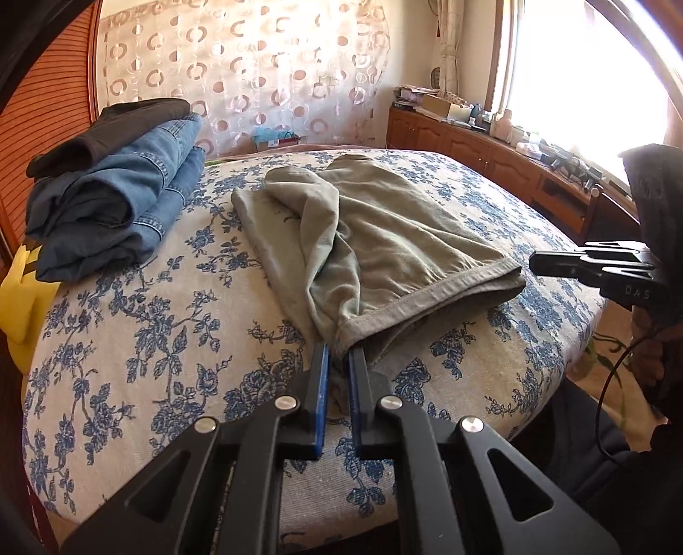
> From where the camera sits, does the spot at x=403, y=247 lie nearer than the spot at x=273, y=63? Format: JSON
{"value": true}
> I'd like to know the distance between the spot at x=273, y=63 and the spot at x=415, y=276. Answer in feet. Format: JSON
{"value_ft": 6.9}
> How much more remote from the camera is the spot at x=341, y=96 than the spot at x=442, y=123 (feet)? Format: JSON
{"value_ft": 0.8}
> How far off is the spot at x=445, y=140 from whoever took this picture (feet)? Format: JSON
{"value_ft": 5.0}
> What's the extra depth of the spot at x=329, y=68 beyond the spot at x=415, y=276 (feet)? Format: JSON
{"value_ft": 4.5}
> What's the 3D distance the spot at x=341, y=96 to the spot at x=329, y=68 (feet)? Format: JSON
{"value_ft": 0.9}
> how far apart the spot at x=445, y=140 and the spot at x=403, y=247
Answer in feet. Format: JSON
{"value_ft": 5.9}
